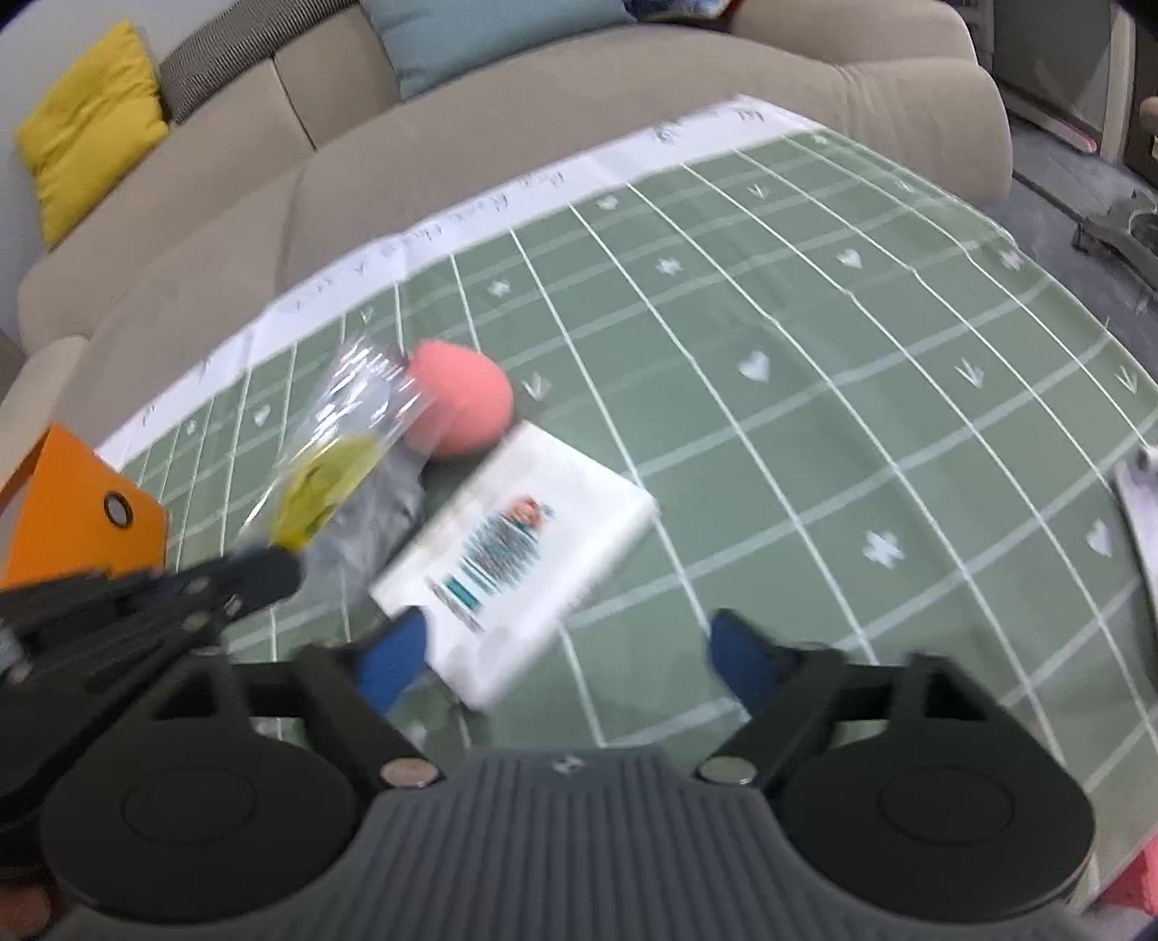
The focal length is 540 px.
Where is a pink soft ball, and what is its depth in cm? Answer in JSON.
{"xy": [472, 410], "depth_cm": 21.1}
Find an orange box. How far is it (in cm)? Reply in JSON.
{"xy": [110, 524], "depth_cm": 23.9}
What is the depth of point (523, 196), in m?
0.373
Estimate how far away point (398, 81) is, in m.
0.696
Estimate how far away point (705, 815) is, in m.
0.049
